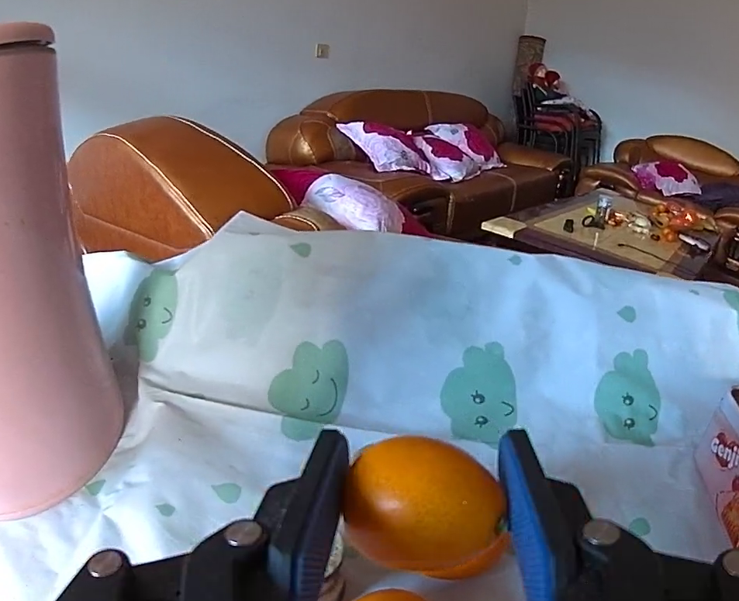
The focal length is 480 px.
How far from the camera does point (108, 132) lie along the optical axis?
1114mm

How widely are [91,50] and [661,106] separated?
4205 mm

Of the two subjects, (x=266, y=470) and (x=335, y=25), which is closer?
(x=266, y=470)

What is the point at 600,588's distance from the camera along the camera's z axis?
6.0cm

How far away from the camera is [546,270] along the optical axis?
28.6 cm

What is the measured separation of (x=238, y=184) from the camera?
3.488 ft

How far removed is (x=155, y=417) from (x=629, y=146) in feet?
13.525

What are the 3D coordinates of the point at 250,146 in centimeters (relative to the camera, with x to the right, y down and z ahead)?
(-65.9, -83.0, 243.0)

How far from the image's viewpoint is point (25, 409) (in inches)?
6.59

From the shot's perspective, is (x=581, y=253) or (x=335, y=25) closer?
(x=581, y=253)

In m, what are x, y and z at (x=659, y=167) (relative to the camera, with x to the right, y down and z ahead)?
(2.137, -1.037, 2.974)

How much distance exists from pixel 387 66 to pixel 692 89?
267.8cm

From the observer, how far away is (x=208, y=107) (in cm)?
216.1

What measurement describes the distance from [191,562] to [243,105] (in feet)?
8.423

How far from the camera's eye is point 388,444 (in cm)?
10.6

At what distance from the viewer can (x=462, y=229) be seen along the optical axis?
237.5 centimetres

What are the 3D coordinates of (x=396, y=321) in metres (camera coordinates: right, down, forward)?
(0.016, 0.012, 0.274)

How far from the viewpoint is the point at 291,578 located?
6.9 cm

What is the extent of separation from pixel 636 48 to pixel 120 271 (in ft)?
14.913

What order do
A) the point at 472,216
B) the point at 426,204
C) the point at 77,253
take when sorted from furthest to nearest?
the point at 472,216
the point at 426,204
the point at 77,253

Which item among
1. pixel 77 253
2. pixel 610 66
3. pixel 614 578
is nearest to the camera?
pixel 614 578

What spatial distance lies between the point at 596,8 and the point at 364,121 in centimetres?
283.0

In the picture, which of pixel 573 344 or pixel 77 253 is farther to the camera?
pixel 573 344
